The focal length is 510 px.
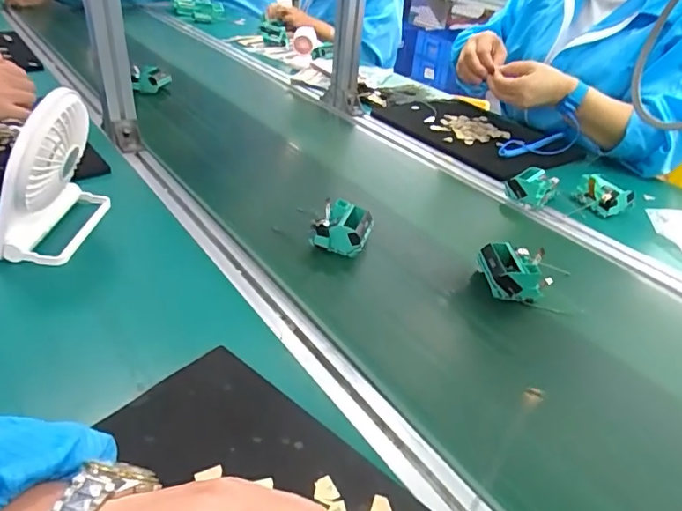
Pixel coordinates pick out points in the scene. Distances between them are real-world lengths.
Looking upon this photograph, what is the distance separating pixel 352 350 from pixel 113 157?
0.515m

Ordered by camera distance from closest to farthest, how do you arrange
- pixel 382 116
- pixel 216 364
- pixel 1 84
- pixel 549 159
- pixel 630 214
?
pixel 216 364, pixel 1 84, pixel 630 214, pixel 549 159, pixel 382 116

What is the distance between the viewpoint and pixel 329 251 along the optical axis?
2.002 feet

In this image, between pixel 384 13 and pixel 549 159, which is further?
pixel 384 13

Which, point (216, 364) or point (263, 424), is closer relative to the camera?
point (263, 424)

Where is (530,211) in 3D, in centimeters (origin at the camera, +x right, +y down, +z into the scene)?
(27.6, -6.3, 74.0)

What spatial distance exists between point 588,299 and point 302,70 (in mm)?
889

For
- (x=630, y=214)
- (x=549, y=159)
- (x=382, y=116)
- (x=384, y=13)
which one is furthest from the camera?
(x=384, y=13)

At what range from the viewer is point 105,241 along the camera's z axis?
587mm

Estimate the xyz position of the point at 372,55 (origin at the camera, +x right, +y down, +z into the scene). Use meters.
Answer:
(0.095, -0.609, 1.544)

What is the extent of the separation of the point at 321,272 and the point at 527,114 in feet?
2.050

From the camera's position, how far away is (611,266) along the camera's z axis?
627 millimetres

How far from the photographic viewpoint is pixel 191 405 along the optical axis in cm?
39.8

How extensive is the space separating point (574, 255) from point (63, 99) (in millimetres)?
604

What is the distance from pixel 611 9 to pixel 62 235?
97.6 cm

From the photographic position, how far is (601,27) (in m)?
0.914

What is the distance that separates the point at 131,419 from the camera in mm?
382

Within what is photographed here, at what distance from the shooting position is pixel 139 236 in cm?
59.9

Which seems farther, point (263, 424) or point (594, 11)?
point (594, 11)

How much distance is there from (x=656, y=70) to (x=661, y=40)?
0.154 feet

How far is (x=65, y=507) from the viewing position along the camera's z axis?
0.787 ft

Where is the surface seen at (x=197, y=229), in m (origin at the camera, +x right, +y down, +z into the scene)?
(-0.173, -0.031, 0.613)

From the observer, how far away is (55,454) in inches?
10.18
